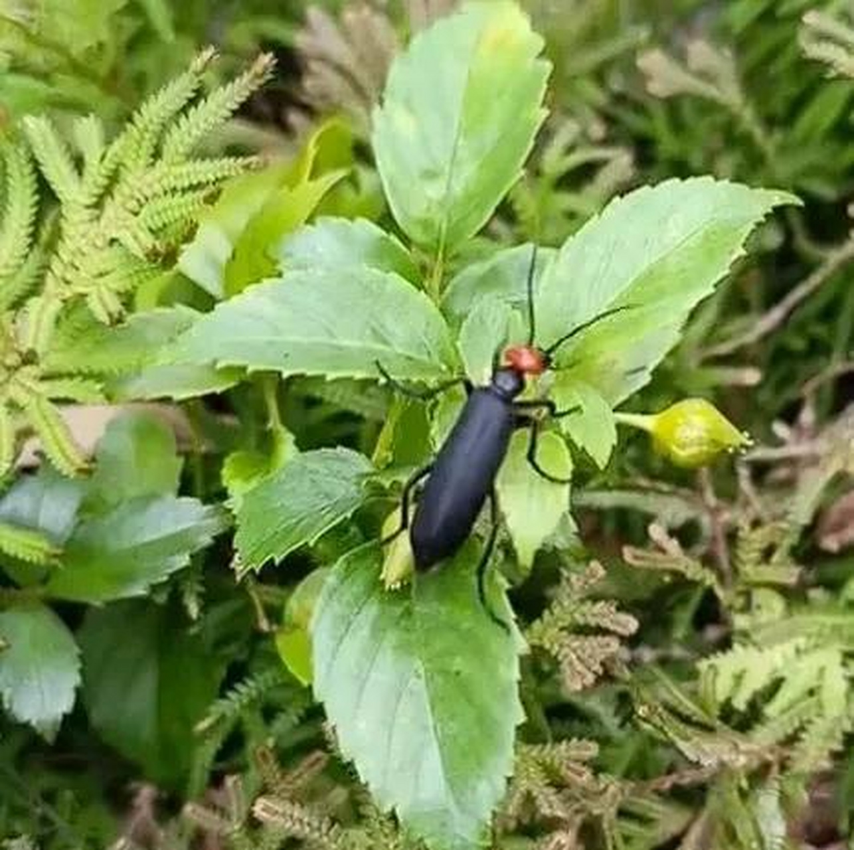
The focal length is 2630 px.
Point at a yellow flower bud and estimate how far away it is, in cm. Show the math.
Pixel: (688, 432)
Opposite edges: (617, 418), (750, 441)
Size in the image = sqrt((750 - 617)^2 + (441 - 418)^2) = 135 px
Real size ≈ 1.3 cm
Depth = focal length * real size / size in the image = 2630 * 1.3 / 135 = 25.3 cm
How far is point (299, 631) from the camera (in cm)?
26.8
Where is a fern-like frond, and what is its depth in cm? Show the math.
Pixel: (152, 123)
Opposite edges: (95, 191), (214, 50)
Size in the image = sqrt((214 - 95)^2 + (191 - 50)^2) = 185 px
Real size ≈ 1.9 cm
Depth = focal length * real size / size in the image = 2630 * 1.9 / 185 = 27.0 cm
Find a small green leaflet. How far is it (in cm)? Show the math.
Pixel: (326, 329)
Opposite edges: (190, 329), (447, 329)
Size in the image = 447 - 190 = 257 px
Real size ≈ 2.4 cm
Depth = focal length * real size / size in the image = 2630 * 2.4 / 257 = 24.6 cm
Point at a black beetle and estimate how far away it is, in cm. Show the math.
Pixel: (478, 450)
Opposite edges: (420, 570), (534, 248)
Size in the image = sqrt((534 - 420)^2 + (570 - 248)^2) = 342 px
Real size ≈ 3.2 cm
Depth = focal length * real size / size in the image = 2630 * 3.2 / 342 = 24.6 cm
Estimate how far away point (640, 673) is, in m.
0.288
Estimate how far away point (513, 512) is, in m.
0.239
